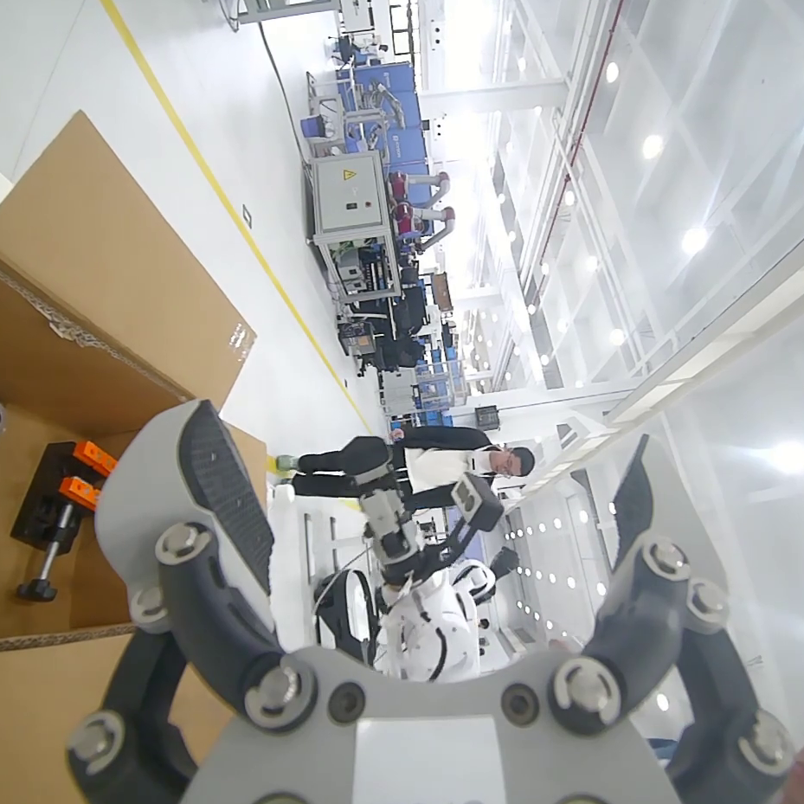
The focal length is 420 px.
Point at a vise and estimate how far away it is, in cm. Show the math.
Position in the image: (59, 513)
Endpoints: (21, 505), (79, 530)
Apparent size = sqrt((79 - 21)^2 + (530 - 505)^2) = 63 px
True size ≈ 5.3 cm
Distance = focal length * true size / apparent size = 420 * 5.3 / 63 = 35.3 cm
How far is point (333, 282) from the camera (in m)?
4.59
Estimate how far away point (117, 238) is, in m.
0.32
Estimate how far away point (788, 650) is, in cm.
334.9
